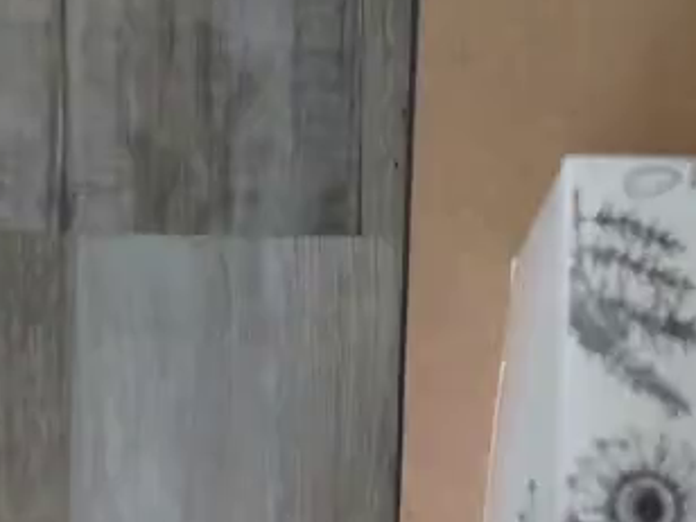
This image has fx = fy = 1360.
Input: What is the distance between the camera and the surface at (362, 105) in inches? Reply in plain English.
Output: The camera depth at the surface at (362, 105) is 15.7 inches.
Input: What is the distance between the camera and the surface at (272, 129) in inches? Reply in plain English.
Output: The camera depth at the surface at (272, 129) is 15.8 inches.
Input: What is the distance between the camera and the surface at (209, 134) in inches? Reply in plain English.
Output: The camera depth at the surface at (209, 134) is 15.8 inches.
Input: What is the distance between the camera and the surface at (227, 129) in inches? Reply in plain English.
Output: The camera depth at the surface at (227, 129) is 15.8 inches.
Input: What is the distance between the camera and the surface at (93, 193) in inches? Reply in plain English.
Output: The camera depth at the surface at (93, 193) is 15.8 inches.
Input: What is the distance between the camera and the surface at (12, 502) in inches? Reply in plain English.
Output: The camera depth at the surface at (12, 502) is 15.6 inches.
